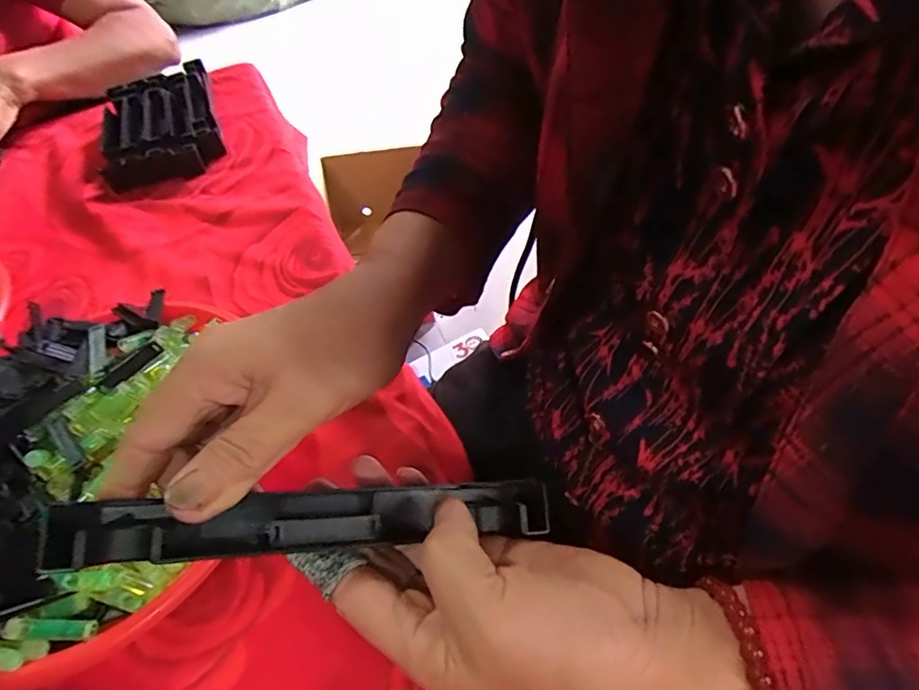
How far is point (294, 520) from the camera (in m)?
0.231
